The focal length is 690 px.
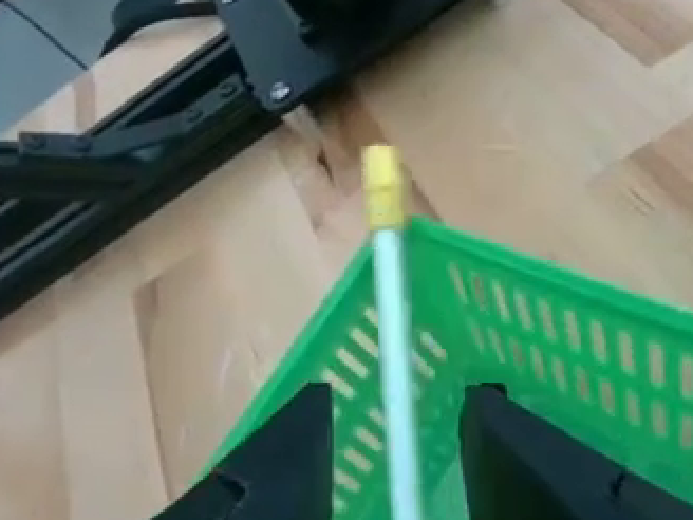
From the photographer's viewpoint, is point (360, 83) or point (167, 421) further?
point (360, 83)

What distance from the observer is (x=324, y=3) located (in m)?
0.32

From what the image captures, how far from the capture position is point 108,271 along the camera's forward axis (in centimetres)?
34.3

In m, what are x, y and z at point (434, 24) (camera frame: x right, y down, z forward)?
(0.042, -0.111, 0.329)

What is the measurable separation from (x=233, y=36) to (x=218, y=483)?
31.9 centimetres

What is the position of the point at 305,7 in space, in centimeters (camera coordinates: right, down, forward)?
(-1.9, -11.6, 32.1)

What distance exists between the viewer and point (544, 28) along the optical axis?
295 mm

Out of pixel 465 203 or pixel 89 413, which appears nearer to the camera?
pixel 465 203

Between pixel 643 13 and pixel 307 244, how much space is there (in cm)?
16.1

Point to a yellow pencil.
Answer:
(394, 332)

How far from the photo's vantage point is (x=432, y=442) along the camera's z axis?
20.9cm

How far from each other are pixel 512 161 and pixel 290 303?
10.2cm

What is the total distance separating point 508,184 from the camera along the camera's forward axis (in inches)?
10.10

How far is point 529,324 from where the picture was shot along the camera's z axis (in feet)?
0.58

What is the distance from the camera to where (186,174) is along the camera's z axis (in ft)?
1.13

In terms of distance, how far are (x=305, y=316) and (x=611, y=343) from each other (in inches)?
5.20

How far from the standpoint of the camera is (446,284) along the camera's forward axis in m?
0.19

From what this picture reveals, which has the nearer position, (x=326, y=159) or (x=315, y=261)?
(x=315, y=261)
